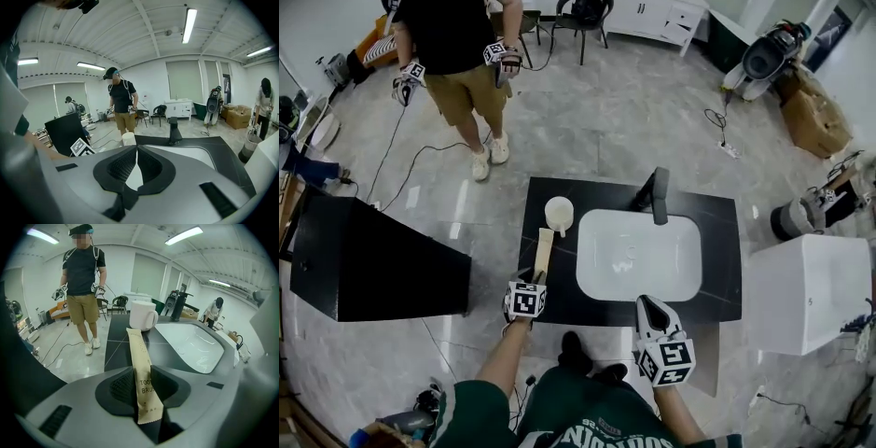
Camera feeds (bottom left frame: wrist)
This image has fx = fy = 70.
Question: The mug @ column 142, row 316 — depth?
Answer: 194 mm.

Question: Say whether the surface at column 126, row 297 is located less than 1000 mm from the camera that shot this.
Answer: No.

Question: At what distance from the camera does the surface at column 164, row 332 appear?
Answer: 323 mm.

